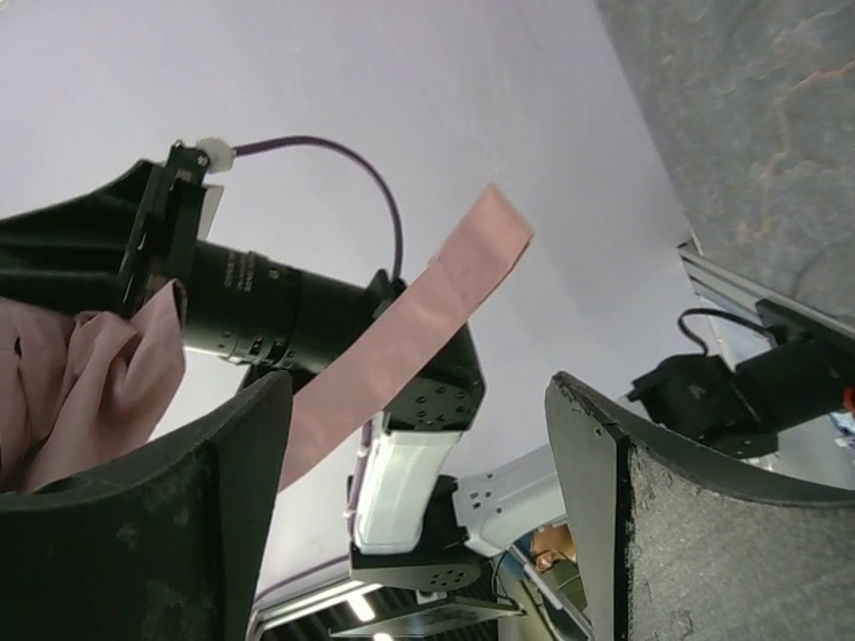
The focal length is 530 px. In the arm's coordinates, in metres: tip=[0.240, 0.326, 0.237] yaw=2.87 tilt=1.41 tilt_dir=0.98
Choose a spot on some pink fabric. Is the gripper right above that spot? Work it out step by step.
Pink fabric: pixel (90, 381)
Going straight down, the gripper lands: right of the picture
Error right in the picture: about -0.037 m
Error up in the picture: about -0.024 m
Picture right, in the arm's axes = (cos(yaw), sin(yaw)) = (cos(2.87), sin(2.87)) = (-0.963, 0.268)
Picture up, in the arm's axes = (-sin(yaw), cos(yaw)) = (-0.268, -0.963)
Move = error right * picture right + error up * picture up = -0.037 * (-0.963, 0.268) + (-0.024) * (-0.268, -0.963) = (0.042, 0.013) m
Target = tip + move = (0.240, 0.326) + (0.042, 0.013) = (0.282, 0.339) m
Length of the move = sqrt(0.042^2 + 0.013^2) = 0.044 m
Lined up (within 0.02 m)? 0.044 >= 0.02, so no
